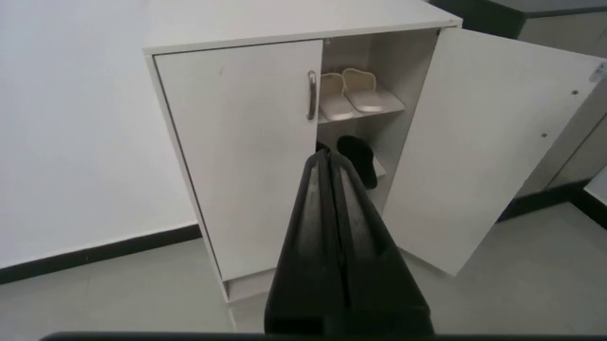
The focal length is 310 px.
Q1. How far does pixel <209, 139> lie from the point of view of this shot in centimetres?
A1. It's roughly 45.3 cm from the lens.

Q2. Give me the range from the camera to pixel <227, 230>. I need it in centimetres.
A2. Around 61.3 cm.

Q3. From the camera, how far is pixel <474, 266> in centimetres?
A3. It's roughly 96.8 cm from the lens.

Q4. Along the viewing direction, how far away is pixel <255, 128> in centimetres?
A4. Approximately 47.4 cm.

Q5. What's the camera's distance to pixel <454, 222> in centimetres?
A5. The depth is 69.0 cm.

